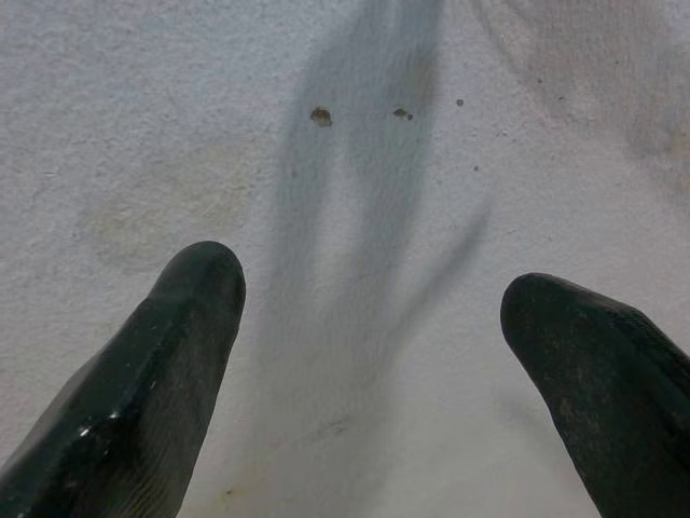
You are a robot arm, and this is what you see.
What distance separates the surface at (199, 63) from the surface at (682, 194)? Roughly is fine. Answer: 0.26 m
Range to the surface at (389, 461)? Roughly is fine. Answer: 0.30 m
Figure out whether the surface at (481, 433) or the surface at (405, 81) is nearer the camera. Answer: the surface at (405, 81)
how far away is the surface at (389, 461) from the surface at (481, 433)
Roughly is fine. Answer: 0.07 m
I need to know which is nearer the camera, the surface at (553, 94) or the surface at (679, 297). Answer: the surface at (553, 94)
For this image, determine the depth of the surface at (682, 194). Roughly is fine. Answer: 0.25 m
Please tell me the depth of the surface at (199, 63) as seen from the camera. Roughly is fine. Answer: 0.14 m
